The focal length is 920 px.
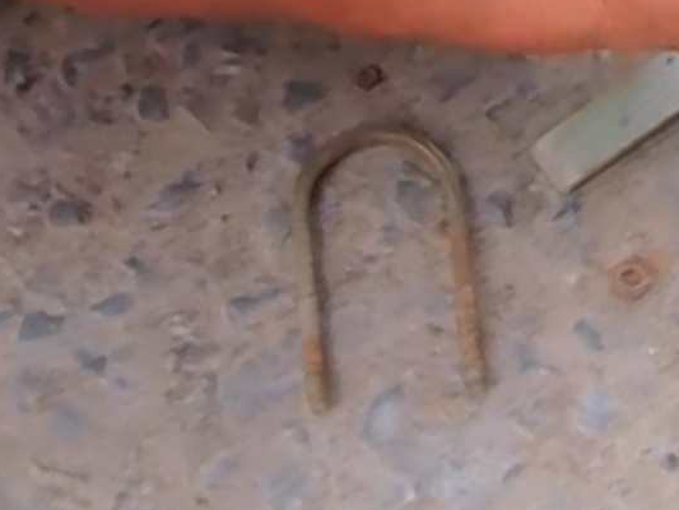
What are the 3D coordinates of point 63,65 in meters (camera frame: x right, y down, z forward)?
(-0.134, -0.092, 0.453)

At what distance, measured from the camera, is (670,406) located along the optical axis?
0.383 metres

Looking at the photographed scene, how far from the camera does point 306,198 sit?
16.60 inches

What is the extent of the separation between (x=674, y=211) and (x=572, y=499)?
137mm

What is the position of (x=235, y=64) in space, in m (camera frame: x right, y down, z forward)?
(-0.050, -0.092, 0.448)

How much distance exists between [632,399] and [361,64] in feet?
0.662

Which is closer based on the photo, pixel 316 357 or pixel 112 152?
pixel 316 357

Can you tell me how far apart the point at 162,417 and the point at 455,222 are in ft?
0.506

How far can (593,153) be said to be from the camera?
1.325ft

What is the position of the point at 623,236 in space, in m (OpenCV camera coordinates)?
(0.128, -0.008, 0.407)

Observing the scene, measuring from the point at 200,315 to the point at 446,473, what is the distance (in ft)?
0.420

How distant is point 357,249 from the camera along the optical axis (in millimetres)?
418

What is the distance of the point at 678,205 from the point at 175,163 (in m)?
0.234

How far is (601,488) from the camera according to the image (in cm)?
37.5

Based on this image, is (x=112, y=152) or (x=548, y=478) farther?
(x=112, y=152)

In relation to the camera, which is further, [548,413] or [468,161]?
[468,161]

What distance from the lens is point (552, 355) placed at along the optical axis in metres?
0.394

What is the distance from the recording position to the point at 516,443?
384 mm

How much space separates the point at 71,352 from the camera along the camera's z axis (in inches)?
16.12

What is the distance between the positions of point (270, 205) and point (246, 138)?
0.038 m

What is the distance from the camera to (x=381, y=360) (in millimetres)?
401
